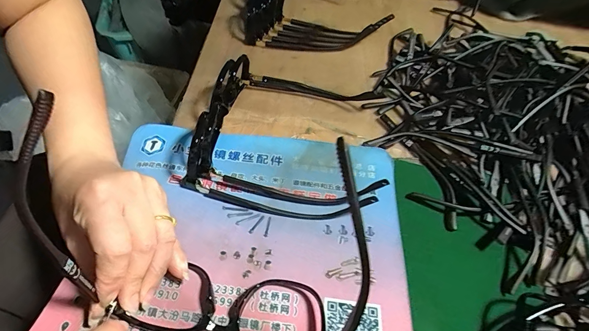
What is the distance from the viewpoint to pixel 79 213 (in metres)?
0.182

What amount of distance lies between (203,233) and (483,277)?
0.705ft

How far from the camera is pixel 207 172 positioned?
0.278 m

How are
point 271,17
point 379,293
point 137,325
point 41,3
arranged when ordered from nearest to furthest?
point 137,325, point 379,293, point 41,3, point 271,17

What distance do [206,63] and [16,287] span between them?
0.288 metres

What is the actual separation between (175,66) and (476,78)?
3.131 ft

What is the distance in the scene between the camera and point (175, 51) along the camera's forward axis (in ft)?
3.559

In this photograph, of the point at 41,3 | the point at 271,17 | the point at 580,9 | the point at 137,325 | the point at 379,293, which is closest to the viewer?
the point at 137,325

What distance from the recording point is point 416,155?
12.82 inches

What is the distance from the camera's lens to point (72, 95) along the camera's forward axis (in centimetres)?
26.6

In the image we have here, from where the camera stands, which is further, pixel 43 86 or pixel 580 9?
pixel 580 9

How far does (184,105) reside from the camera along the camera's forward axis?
333 millimetres

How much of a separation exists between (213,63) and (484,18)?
15.92 inches

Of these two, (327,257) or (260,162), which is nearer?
(327,257)

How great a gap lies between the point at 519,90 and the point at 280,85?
10.20 inches

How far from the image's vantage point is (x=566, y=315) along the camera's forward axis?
0.788 feet

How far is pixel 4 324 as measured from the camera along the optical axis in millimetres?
241

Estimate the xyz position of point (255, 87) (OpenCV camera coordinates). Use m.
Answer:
(-0.043, -0.086, 0.357)

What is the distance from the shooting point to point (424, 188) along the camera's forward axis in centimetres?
29.8

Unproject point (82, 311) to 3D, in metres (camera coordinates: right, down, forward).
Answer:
(-0.137, 0.095, 0.202)

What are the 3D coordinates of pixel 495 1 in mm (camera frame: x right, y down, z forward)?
(301, -247, 512)

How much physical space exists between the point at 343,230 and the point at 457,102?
0.642 ft

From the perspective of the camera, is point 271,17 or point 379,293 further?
point 271,17
